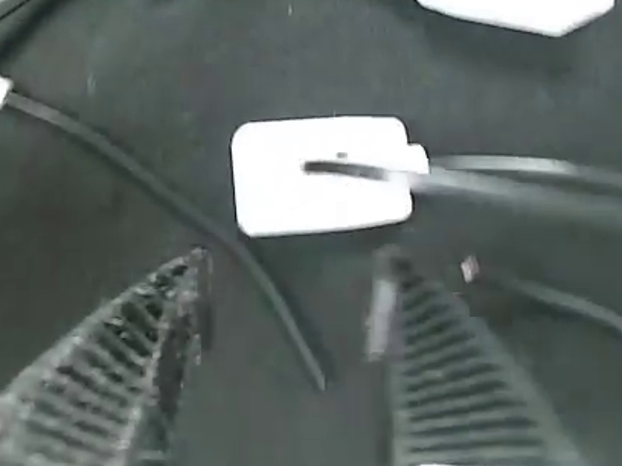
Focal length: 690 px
[request] ok so pixel [415, 457] and pixel [397, 142], which one is further away from the camera in this shot
[reply] Pixel [397, 142].
[request] Pixel [58, 408] further away than pixel [500, 75]? Reply YES or NO.
[reply] NO.
[request] distance from camera to pixel [105, 294] in inches? No need to be exact.
[reply] 8 inches.
[request] What's the depth of the flat block near [328, 183] in this frame in inches? No need to be exact.
[reply] 8 inches.
